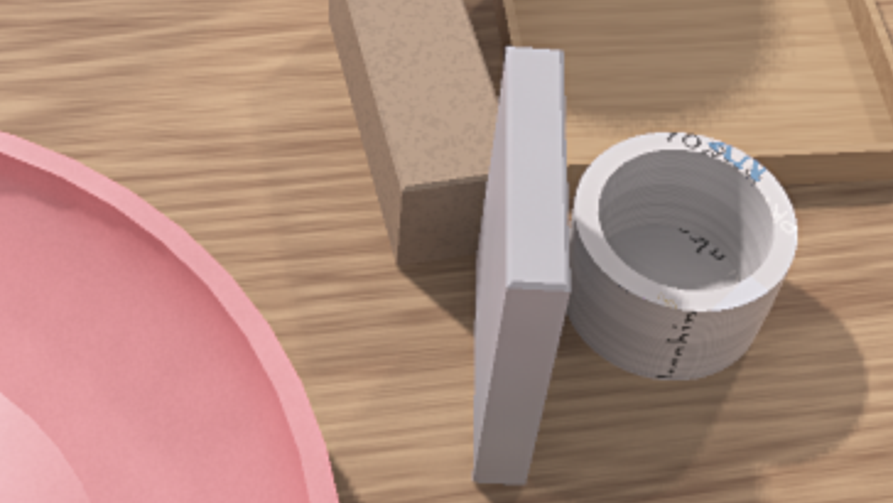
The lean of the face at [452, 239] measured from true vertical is 0°.
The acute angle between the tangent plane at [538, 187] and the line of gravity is 90°.
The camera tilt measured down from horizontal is 54°.
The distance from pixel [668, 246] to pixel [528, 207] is 8.2 centimeters.
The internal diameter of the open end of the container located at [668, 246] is 3.4 centimeters.
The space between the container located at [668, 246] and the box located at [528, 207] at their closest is 0.7 centimeters.
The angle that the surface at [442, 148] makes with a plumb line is 90°.
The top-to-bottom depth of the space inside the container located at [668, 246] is 2.3 centimeters.
